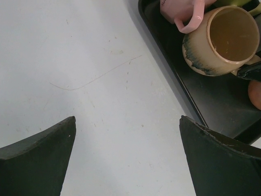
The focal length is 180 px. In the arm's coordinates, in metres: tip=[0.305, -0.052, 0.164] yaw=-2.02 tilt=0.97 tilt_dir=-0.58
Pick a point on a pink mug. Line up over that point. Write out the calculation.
Pink mug: pixel (177, 10)
Spot straight below the gripper: (113, 117)
Error right in the picture ~ 0.096 m
Error up in the picture ~ 0.166 m
Picture right, in the arm's axes = (cos(yaw), sin(yaw)) = (cos(-2.02), sin(-2.02)) = (-0.434, -0.901)
Picture up, in the arm's axes = (-sin(yaw), cos(yaw)) = (0.901, -0.434)
Move = error right * picture right + error up * picture up = 0.096 * (-0.434, -0.901) + 0.166 * (0.901, -0.434) = (0.108, -0.159) m
Target = tip + move = (0.305, -0.052) + (0.108, -0.159) = (0.413, -0.211) m
Length of the move = sqrt(0.108**2 + (-0.159)**2) = 0.192 m
Lined up already (within 0.02 m)? 0.192 >= 0.02, so no
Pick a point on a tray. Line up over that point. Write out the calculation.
Tray: pixel (216, 102)
Spot straight below the gripper: (113, 117)
Error right in the picture ~ 0.203 m
Error up in the picture ~ 0.027 m
Picture right, in the arm's axes = (cos(yaw), sin(yaw)) = (cos(-2.02), sin(-2.02)) = (-0.434, -0.901)
Picture up, in the arm's axes = (-sin(yaw), cos(yaw)) = (0.901, -0.434)
Move = error right * picture right + error up * picture up = 0.203 * (-0.434, -0.901) + 0.027 * (0.901, -0.434) = (-0.064, -0.195) m
Target = tip + move = (0.305, -0.052) + (-0.064, -0.195) = (0.241, -0.247) m
Length of the move = sqrt((-0.064)**2 + (-0.195)**2) = 0.205 m
Lined up already (within 0.02 m)? 0.205 >= 0.02, so no
